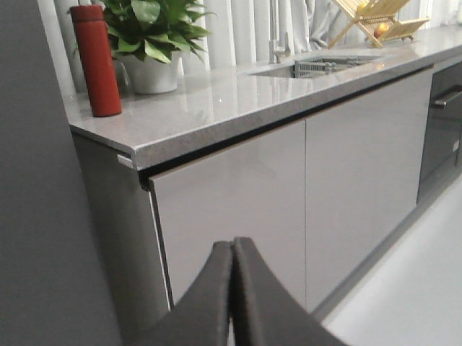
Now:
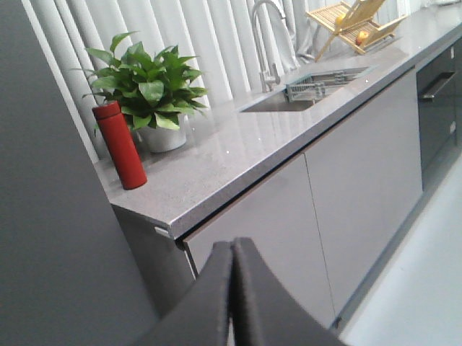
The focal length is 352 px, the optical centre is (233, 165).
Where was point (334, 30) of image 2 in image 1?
[354, 17]
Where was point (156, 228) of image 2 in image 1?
[119, 155]
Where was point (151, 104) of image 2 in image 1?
[142, 26]
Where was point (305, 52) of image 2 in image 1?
[319, 38]
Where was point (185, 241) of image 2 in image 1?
[150, 178]
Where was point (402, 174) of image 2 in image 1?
[399, 177]
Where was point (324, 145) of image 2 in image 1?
[328, 117]
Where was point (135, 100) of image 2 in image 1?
[124, 19]
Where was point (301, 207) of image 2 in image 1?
[291, 180]
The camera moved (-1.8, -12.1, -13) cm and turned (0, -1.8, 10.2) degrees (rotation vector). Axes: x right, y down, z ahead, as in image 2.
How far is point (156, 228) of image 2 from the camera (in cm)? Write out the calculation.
Same point in image 1: (119, 155)
Lens distortion: small
Without the rotation = (119, 155) rotated by (0, 1.8, -10.2) degrees = (131, 174)
Disparity in y = 174 − 228 = -54 px
Pixels from centre = 174 − 165 = 9 px
Depth = (focal length × move down − pixels from centre × move ahead) / disparity = (352 × (-12.1) − 9 × (-13)) / (-54) = (-4259.2 − (-117)) / (-54) = -4142.2 / (-54) = 76.7 cm
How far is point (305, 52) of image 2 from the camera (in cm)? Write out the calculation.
Same point in image 1: (319, 38)
Lens distortion: small
Without the rotation = (319, 38) rotated by (0, 1.8, -10.2) degrees = (307, 23)
Disparity in y = 23 − 52 = -29 px
Pixels from centre = 23 − 165 = -142 px
Depth = (focal length × move down − pixels from centre × move ahead) / disparity = (352 × (-12.1) − (-142) × (-13)) / (-29) = (-4259.2 − 1846) / (-29) = -6105.2 / (-29) = 210.5 cm
